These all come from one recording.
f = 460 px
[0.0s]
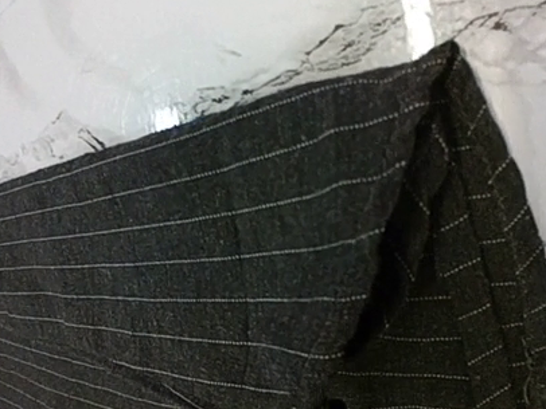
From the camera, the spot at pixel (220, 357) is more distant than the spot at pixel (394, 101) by 4.5 cm.
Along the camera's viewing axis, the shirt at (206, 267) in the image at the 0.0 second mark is 14.6 cm out.
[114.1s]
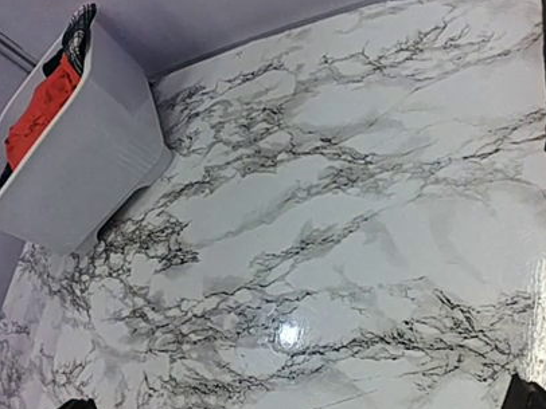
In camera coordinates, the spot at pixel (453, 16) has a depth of 41.0 cm.
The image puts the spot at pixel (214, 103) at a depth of 60.6 cm.
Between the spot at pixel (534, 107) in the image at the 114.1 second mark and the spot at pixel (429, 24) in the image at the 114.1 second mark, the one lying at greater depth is the spot at pixel (429, 24) in the image at the 114.1 second mark.
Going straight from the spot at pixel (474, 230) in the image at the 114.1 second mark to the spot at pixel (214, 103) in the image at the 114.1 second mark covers 40.1 cm.
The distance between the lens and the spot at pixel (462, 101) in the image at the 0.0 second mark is 9.9 cm.
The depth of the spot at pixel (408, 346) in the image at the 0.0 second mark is 11.8 cm.
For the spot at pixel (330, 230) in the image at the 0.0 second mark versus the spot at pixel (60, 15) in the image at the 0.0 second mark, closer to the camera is the spot at pixel (330, 230) in the image at the 0.0 second mark.
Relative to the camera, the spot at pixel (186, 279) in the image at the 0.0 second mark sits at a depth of 15.0 cm.
